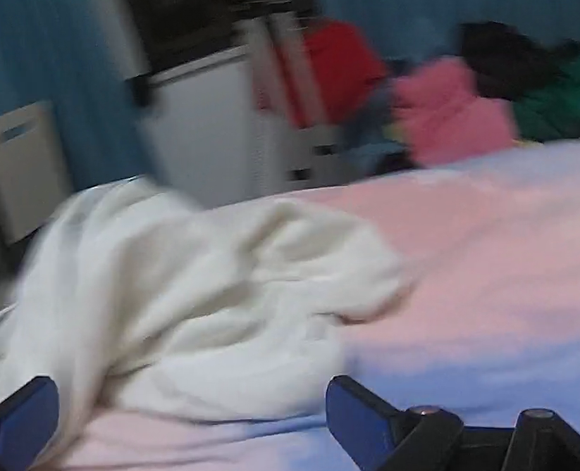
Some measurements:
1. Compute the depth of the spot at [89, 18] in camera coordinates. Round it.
177 centimeters
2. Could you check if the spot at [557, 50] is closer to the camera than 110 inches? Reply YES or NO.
YES
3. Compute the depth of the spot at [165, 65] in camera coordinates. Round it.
198 centimeters
